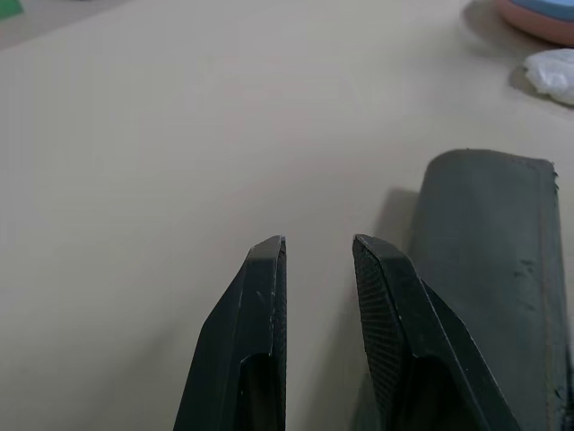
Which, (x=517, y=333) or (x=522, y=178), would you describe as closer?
(x=517, y=333)

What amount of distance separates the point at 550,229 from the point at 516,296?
3.8 centimetres

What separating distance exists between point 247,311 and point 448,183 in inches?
5.01

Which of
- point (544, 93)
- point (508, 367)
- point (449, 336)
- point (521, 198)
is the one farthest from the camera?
point (544, 93)

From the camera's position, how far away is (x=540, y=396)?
0.322 feet

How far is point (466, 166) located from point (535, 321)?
0.076 meters

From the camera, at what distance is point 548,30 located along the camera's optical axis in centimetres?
30.2

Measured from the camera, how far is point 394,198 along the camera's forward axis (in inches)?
7.52

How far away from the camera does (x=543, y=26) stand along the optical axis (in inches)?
11.92

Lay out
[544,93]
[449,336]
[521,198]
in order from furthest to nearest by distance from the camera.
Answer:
[544,93] → [521,198] → [449,336]

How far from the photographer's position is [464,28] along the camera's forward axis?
33.9 cm

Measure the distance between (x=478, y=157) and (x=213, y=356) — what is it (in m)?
0.157

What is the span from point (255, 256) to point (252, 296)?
0.014 meters

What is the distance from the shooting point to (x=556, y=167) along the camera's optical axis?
0.205 metres

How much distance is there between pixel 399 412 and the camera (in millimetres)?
65

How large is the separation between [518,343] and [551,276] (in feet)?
0.104

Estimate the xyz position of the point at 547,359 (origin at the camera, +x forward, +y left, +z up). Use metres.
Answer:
(0.105, -0.078, -0.043)

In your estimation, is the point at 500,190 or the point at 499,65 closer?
the point at 500,190

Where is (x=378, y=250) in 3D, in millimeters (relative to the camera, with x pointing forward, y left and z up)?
(83, -21, -8)

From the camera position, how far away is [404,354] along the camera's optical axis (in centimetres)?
6.0

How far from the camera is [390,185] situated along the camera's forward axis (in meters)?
0.198

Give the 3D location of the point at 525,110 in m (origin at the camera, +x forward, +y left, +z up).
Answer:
(0.246, -0.166, 0.074)

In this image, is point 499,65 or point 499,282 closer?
point 499,282
